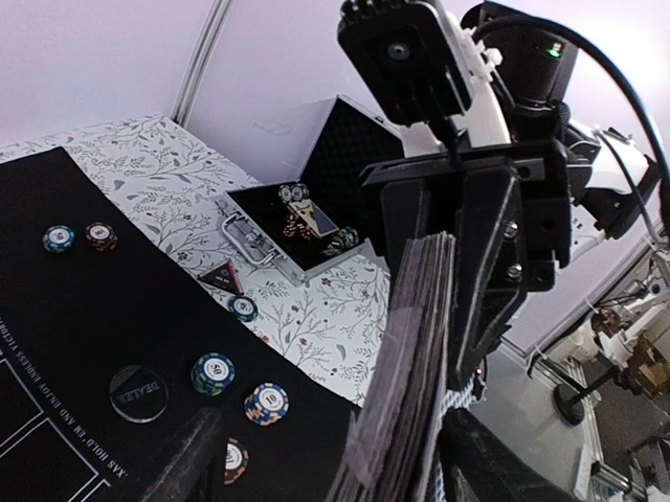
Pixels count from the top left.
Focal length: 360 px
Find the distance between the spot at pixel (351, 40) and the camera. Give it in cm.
Depth: 10.4 centimeters.
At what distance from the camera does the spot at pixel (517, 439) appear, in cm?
Somewhere near 49.9 centimeters.
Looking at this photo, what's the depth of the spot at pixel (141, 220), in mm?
Around 479 millimeters.
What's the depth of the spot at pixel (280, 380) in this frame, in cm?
It's about 40.1 centimeters away.
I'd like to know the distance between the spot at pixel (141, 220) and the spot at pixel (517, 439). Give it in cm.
Around 71.1 centimeters.
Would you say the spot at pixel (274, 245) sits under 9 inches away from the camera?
no
